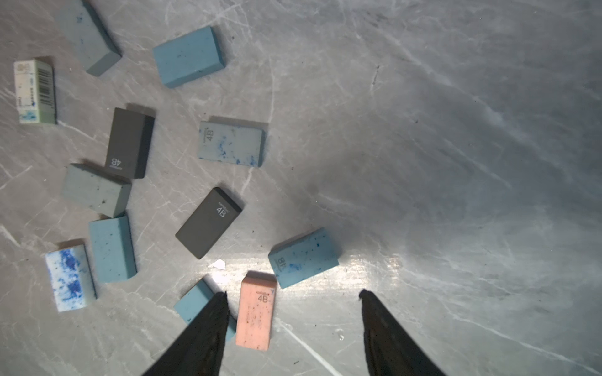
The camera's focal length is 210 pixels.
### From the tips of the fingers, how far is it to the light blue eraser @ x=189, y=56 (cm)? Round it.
16

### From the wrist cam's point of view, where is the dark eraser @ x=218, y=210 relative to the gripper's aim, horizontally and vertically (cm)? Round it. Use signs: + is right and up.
[-5, +1]

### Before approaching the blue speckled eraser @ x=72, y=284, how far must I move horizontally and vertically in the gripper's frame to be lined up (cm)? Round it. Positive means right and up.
[-17, -5]

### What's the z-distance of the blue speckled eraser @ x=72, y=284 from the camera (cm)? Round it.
16

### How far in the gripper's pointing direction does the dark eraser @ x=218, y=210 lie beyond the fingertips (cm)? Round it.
6

